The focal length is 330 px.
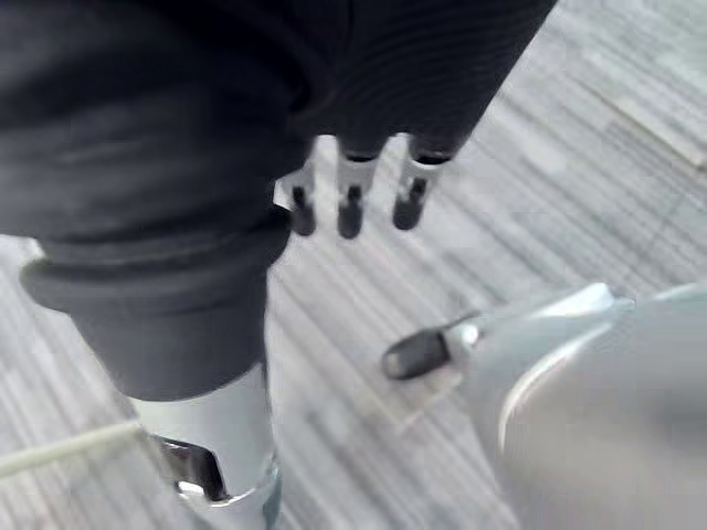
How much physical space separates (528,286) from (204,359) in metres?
0.60

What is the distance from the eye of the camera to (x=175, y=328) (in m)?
0.06

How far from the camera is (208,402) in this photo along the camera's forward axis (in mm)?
70

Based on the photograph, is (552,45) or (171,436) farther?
(552,45)

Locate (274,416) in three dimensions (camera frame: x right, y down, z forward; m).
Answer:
(-0.131, 0.257, 0.620)

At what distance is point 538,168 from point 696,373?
1.917 ft

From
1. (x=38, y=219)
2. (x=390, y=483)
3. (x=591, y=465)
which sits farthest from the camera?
(x=390, y=483)

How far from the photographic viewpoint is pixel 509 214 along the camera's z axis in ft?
1.94

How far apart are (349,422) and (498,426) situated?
44.1 cm

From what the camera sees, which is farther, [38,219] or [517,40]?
[517,40]

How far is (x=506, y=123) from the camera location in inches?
24.52

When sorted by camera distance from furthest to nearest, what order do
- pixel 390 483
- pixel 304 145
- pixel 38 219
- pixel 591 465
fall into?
pixel 390 483 > pixel 591 465 > pixel 304 145 > pixel 38 219

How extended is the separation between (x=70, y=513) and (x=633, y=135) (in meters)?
1.27

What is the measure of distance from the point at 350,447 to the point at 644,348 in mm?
531

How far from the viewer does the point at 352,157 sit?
0.398 feet

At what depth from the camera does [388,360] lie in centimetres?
57.7

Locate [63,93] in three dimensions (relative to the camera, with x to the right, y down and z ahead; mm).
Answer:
(-31, -20, 36)

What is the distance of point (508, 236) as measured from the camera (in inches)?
22.97

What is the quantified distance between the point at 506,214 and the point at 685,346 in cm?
52.2

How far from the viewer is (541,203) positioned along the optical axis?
0.58 meters

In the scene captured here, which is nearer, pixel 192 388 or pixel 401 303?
pixel 192 388

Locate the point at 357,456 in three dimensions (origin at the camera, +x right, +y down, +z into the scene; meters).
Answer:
(0.021, 0.305, 0.571)

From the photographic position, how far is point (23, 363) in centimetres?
74.4
